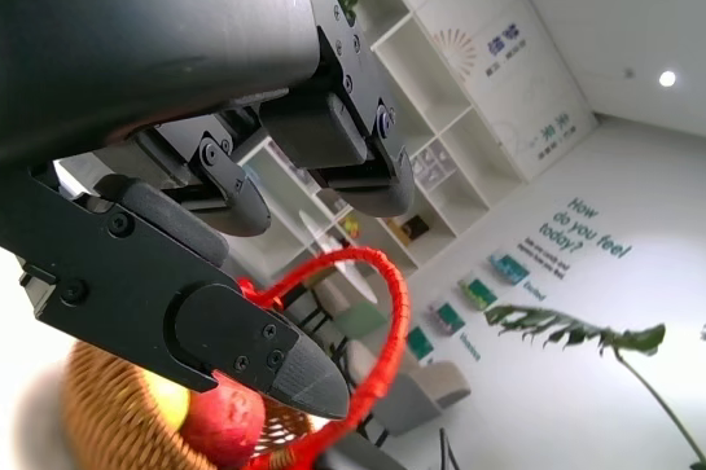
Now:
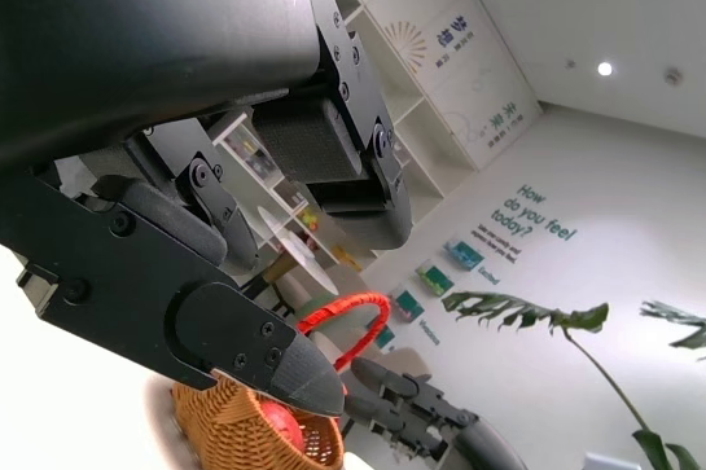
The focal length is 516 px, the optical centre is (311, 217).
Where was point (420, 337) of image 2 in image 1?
[460, 351]
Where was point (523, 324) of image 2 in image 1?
[571, 342]
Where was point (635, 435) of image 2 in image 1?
[693, 468]
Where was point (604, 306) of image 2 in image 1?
[660, 327]
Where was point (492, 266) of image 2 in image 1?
[539, 281]
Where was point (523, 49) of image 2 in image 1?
[579, 58]
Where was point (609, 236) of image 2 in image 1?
[667, 255]
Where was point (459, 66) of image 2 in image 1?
[510, 75]
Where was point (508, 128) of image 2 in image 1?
[560, 140]
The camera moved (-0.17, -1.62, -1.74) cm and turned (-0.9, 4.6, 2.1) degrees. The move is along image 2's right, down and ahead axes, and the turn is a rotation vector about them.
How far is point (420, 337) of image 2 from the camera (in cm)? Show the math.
Same point in image 1: (460, 351)
Lens distortion: small
With the camera's turn undone = (460, 351) rotated by (0.9, -4.6, -2.1) degrees = (420, 335)
Parallax in y = 335 - 337 = -2 px, too small to triangulate
Depth ~ 343.7 cm
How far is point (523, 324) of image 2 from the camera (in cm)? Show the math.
Same point in image 1: (571, 342)
Lens distortion: small
With the camera's turn undone = (571, 342) rotated by (0.9, -4.6, -2.1) degrees = (524, 321)
Parallax in y = 321 - 324 = -3 px, too small to triangulate
Depth ~ 185.3 cm
